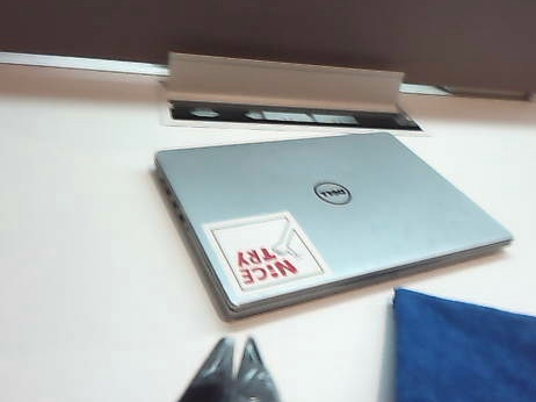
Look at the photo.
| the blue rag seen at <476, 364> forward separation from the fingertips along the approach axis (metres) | 0.21 |
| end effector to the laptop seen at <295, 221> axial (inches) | 14 |
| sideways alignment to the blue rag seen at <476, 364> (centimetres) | 15 right |
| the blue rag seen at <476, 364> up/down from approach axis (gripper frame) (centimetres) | 26 down |
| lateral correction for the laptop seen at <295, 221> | right |
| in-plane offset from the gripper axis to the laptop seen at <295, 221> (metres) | 0.01 right, then 0.23 down |
